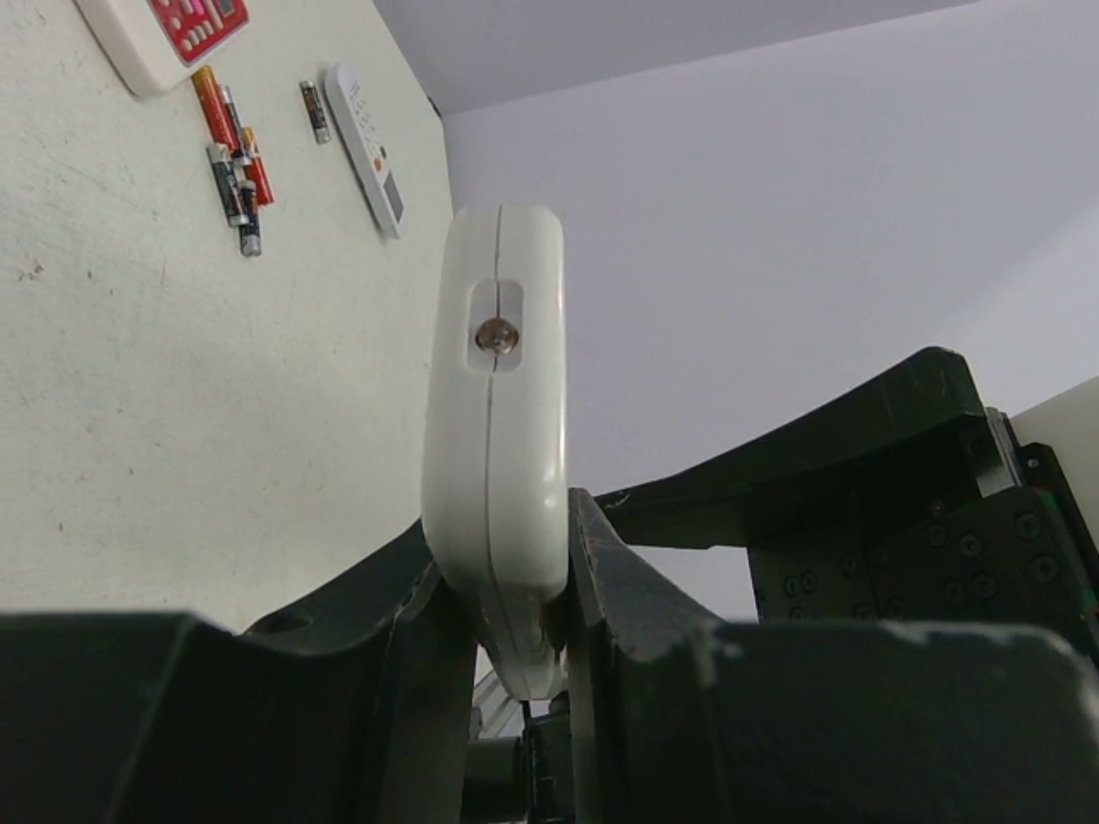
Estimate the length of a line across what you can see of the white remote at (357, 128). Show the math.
True size ≈ 14.2 cm
Edge pixels: (333, 65), (399, 234)
Size in the image = √((399 - 333)² + (234 - 65)²) = 181 px
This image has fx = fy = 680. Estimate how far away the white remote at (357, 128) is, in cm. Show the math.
Distance from the camera = focal length · true size / size in the image = 680 · 14.2 / 181 = 53.3 cm
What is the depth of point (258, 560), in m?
0.348
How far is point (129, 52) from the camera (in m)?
0.291
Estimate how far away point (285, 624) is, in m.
0.080
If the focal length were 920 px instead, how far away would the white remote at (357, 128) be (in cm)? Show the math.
Distance from the camera = focal length · true size / size in the image = 920 · 14.2 / 181 = 72.2 cm
